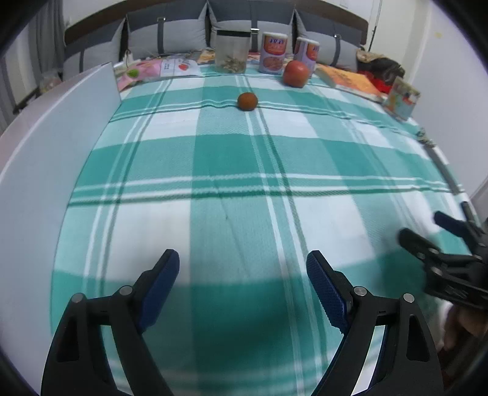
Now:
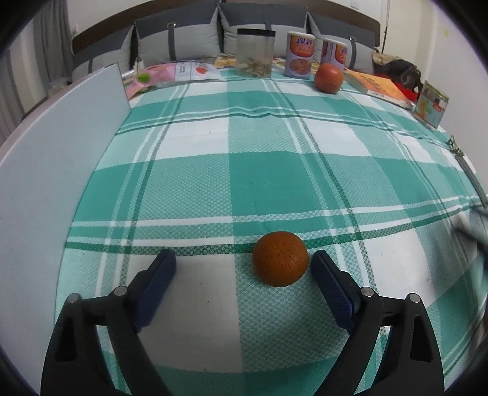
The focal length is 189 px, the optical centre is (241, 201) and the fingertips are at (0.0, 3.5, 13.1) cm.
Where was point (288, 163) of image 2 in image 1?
[240, 142]
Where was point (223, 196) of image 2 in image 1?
[188, 164]
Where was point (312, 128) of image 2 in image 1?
[268, 116]
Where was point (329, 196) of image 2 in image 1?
[268, 164]
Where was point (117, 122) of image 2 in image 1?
[110, 112]
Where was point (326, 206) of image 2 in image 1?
[263, 171]
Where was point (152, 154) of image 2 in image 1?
[138, 136]
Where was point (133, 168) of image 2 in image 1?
[123, 147]
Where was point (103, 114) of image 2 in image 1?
[100, 105]
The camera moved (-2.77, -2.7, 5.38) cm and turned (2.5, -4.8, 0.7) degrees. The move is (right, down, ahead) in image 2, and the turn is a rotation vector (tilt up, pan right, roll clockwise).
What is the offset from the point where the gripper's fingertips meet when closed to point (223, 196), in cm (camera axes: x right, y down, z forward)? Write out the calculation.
In image 1: (188, 164)
Lens distortion: too large to triangulate
Estimated depth ≈ 14.5 cm
Right of the camera = (x − centre x) × depth / focal length = (223 − 241) × 14.5 / 189 = -1.4 cm
Down from the camera = (y − centre y) × depth / focal length = (196 − 201) × 14.5 / 189 = -0.4 cm
Offset = (right, down, depth) − fingertips = (-1.4, -0.4, 14.5) − (0.0, 3.5, 13.1) = (-1.4, -3.9, 1.4) cm
Between the fingers? no
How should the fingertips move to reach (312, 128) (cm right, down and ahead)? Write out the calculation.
In image 1: (268, 116)
Lens distortion: too large to triangulate
Estimated depth ≈ 20.9 cm
Right of the camera ≈ 8.8 cm
Down from the camera ≈ -9.1 cm
Offset = (right, down, depth) − fingertips = (8.8, -9.1, 20.9) − (0.0, 3.5, 13.1) = (8.8, -12.6, 7.8) cm
Between the fingers? no
